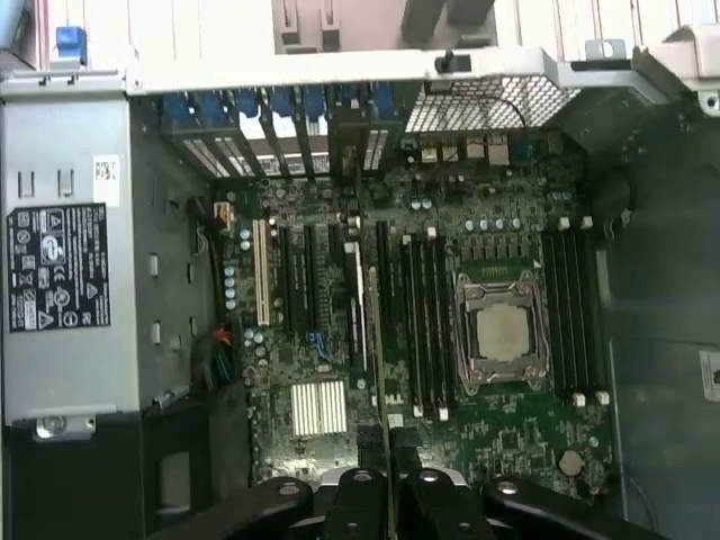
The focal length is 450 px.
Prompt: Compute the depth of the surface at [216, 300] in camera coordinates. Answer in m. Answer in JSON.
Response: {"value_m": 0.369}

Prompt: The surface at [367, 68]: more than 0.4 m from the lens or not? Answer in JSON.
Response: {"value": false}

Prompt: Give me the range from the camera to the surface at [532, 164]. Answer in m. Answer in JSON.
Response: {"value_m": 0.392}

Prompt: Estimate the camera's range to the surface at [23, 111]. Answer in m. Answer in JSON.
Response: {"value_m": 0.229}

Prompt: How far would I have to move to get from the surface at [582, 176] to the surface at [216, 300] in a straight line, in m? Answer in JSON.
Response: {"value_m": 0.335}

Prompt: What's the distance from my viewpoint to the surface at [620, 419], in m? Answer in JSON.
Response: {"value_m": 0.368}

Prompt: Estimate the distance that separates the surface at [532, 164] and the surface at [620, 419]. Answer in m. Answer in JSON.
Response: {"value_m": 0.228}

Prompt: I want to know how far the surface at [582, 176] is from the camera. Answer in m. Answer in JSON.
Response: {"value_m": 0.392}

